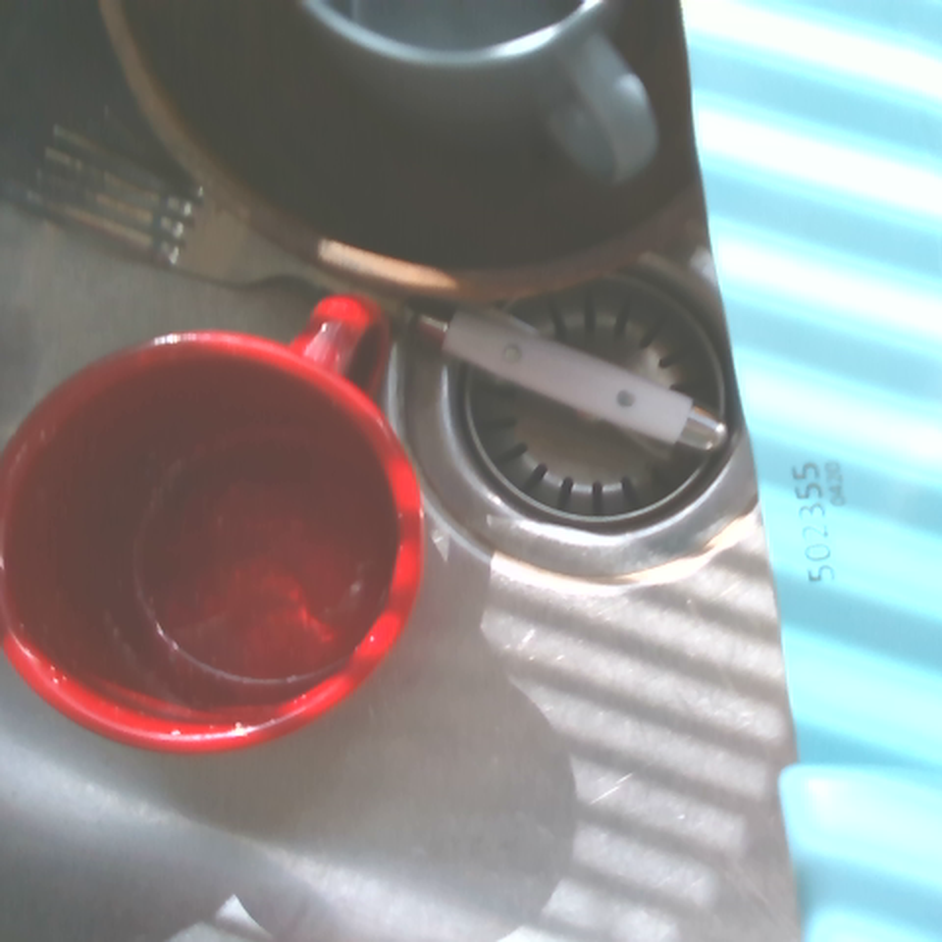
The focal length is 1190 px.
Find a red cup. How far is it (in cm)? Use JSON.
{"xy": [197, 558], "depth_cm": 32.6}
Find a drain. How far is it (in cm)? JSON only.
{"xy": [581, 422], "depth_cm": 36.5}
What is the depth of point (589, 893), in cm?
32.4
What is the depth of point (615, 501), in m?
0.363
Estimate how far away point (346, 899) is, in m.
0.318
